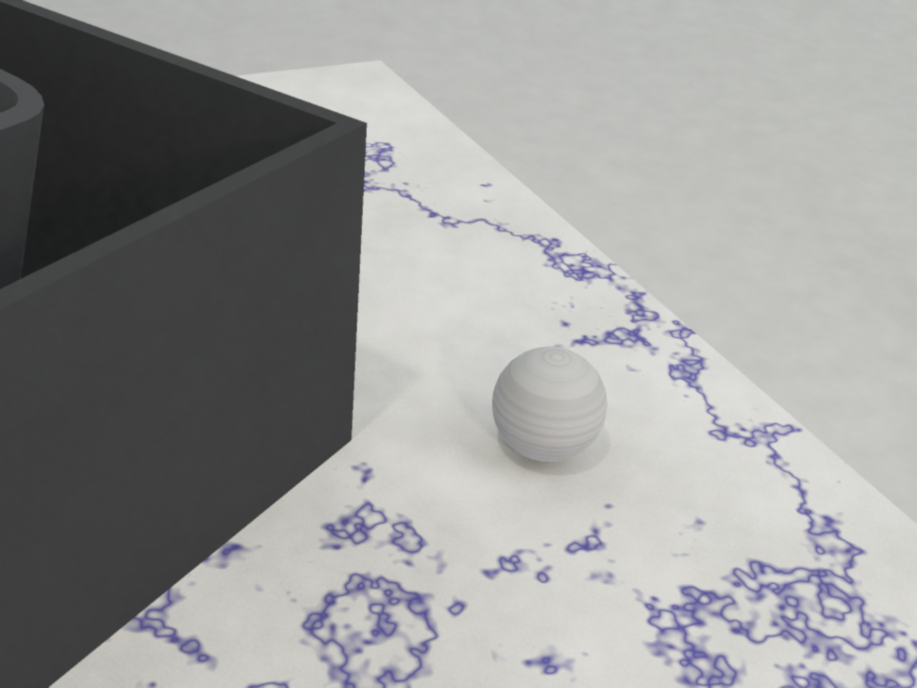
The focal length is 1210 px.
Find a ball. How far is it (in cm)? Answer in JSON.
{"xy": [549, 403], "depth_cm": 40.0}
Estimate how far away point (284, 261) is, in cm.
34.8
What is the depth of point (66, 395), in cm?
29.0
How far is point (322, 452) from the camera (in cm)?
41.0
